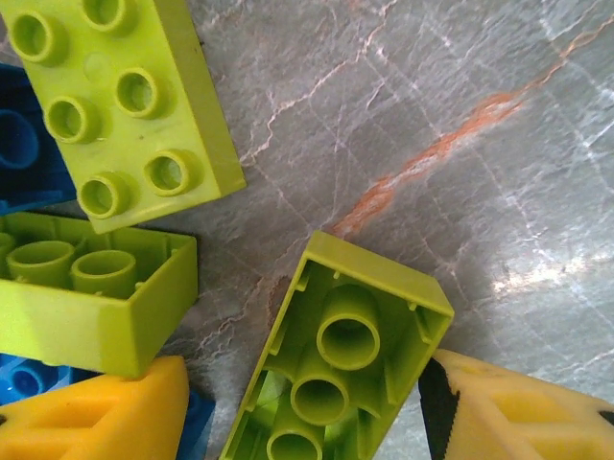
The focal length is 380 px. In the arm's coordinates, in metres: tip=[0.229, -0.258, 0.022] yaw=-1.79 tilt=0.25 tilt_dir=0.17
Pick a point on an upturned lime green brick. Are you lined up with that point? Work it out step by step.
Upturned lime green brick: at (345, 355)
Going straight down, the gripper lands at: (307, 370)
Gap right in the image ~ 0.010 m
Gap up in the image ~ 0.009 m
Image right, in the arm's axes = (cos(yaw), sin(yaw)) = (cos(-1.79), sin(-1.79)) = (-0.217, -0.976)
Image up, in the arm's axes = (-sin(yaw), cos(yaw)) = (0.976, -0.217)
Move = gap right * image right + gap up * image up = 0.010 * (-0.217, -0.976) + 0.009 * (0.976, -0.217) = (0.007, -0.012) m
Goal = tip + move = (0.229, -0.258) + (0.007, -0.012) = (0.236, -0.270) m
Distance to move = sqrt(0.007**2 + (-0.012)**2) = 0.014 m
Lined up (within 0.02 m)? 0.014 < 0.02, so yes
